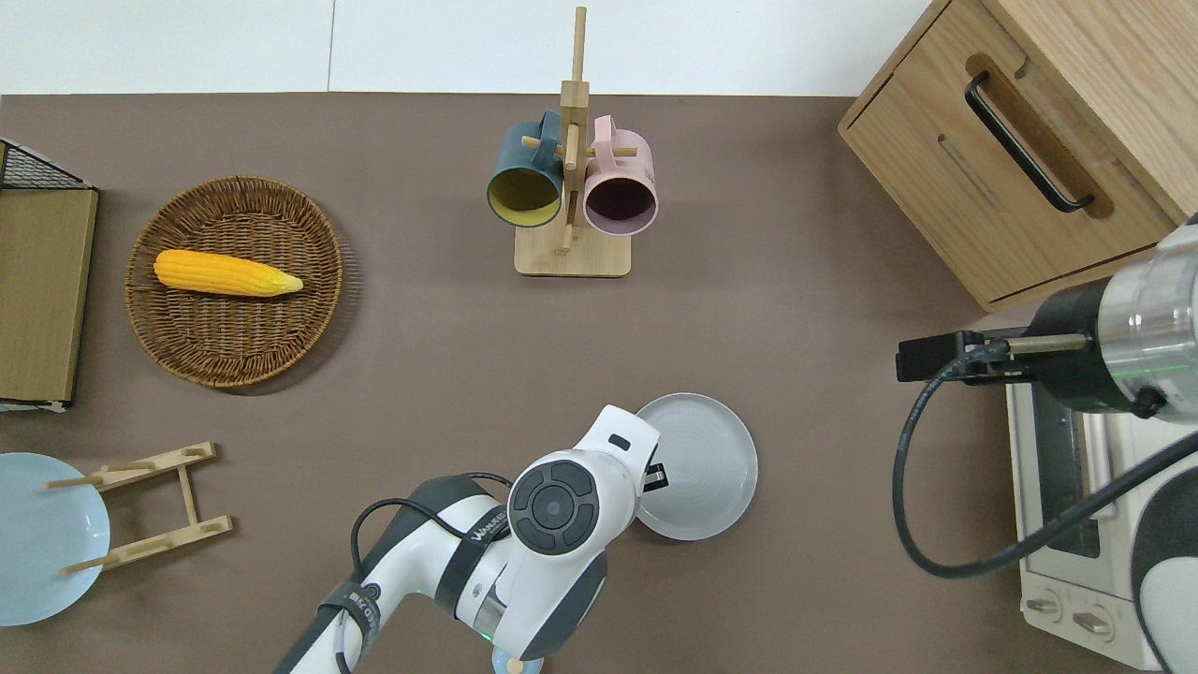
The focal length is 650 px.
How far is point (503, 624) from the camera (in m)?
0.51
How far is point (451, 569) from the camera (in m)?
0.52
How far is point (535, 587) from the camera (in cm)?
49.4
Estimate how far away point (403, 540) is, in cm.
52.3
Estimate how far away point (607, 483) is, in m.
0.51
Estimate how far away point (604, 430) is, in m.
0.64
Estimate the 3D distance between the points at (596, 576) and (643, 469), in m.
0.13
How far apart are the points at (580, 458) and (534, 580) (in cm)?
9.8
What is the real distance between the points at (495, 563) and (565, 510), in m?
0.09
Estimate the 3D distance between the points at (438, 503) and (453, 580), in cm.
6.3
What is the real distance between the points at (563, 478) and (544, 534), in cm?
4.3
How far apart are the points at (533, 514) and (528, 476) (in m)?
0.03
